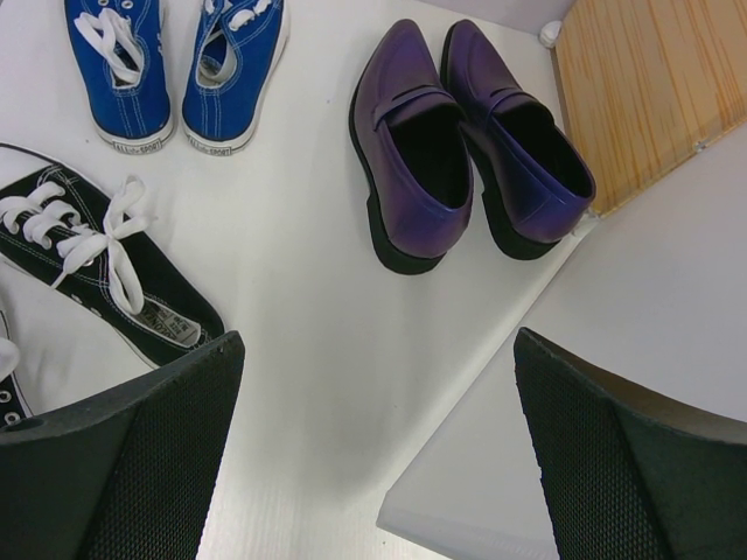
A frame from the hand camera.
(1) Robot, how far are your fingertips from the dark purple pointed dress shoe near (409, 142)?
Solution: My estimate: 32 cm.
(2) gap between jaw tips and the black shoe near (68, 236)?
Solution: Around 27 cm, I'd say.
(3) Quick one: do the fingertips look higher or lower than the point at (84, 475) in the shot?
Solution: The fingertips are higher in the shot.
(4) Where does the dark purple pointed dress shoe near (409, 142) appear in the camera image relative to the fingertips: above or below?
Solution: The dark purple pointed dress shoe near (409, 142) appears above the fingertips in the camera image.
